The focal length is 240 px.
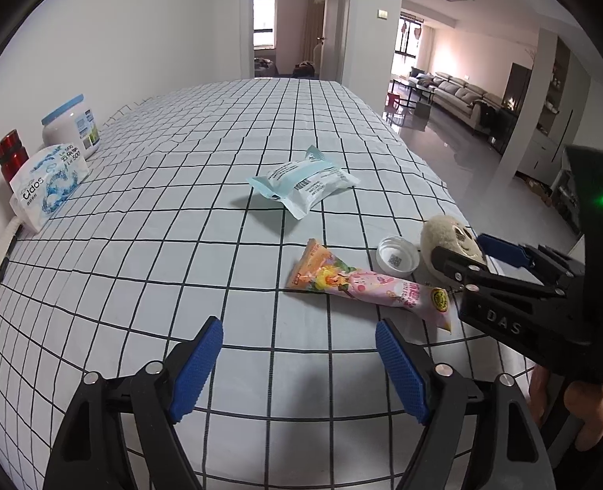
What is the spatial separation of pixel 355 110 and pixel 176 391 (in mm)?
602

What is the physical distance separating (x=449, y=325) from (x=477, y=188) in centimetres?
235.3

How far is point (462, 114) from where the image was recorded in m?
3.123

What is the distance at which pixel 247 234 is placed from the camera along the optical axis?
216mm

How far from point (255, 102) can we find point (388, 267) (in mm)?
531

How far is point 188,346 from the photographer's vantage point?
3.25 inches

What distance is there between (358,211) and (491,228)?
1.817 metres

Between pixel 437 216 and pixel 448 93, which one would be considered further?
pixel 448 93

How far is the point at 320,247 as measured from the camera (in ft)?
0.594

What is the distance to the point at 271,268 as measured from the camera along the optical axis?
193 millimetres

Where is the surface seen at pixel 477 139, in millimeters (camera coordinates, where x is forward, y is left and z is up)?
(2957, -2940, 1813)

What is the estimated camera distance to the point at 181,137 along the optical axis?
37.0 cm

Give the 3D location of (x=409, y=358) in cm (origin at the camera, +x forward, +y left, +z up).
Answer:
(7.8, -4.1, -4.2)

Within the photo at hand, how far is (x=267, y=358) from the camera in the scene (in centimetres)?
14.4

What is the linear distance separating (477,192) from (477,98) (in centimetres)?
311.0

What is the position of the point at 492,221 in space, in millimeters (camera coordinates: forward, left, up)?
(1478, -1522, 206)

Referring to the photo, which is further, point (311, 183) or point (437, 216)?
point (311, 183)

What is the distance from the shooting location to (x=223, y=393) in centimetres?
12.5

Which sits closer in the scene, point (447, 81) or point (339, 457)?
point (339, 457)

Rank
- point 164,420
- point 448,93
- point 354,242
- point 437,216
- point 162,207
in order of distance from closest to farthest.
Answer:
point 164,420 < point 437,216 < point 354,242 < point 162,207 < point 448,93

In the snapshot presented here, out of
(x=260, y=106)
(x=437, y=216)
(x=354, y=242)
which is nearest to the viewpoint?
(x=437, y=216)

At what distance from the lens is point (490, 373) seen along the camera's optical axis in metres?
0.130

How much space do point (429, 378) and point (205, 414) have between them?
12.9cm
